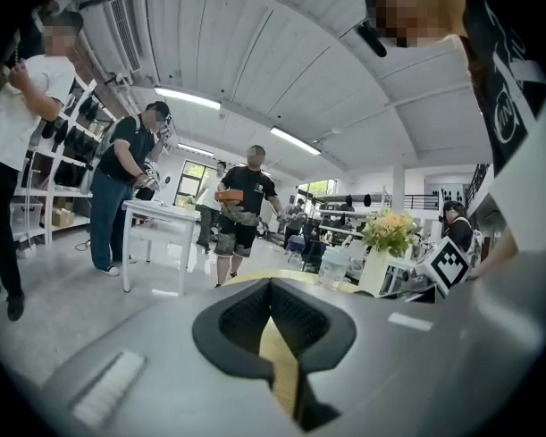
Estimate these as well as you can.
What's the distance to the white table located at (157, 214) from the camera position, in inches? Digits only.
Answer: 34.8
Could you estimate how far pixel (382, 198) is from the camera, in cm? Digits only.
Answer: 224.2
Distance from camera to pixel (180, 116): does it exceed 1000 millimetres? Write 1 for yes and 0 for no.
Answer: 1
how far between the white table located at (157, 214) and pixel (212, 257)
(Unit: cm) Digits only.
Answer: 174.2
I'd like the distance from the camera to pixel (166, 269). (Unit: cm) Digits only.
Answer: 149.5
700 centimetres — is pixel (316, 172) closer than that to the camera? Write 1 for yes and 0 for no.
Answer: 1
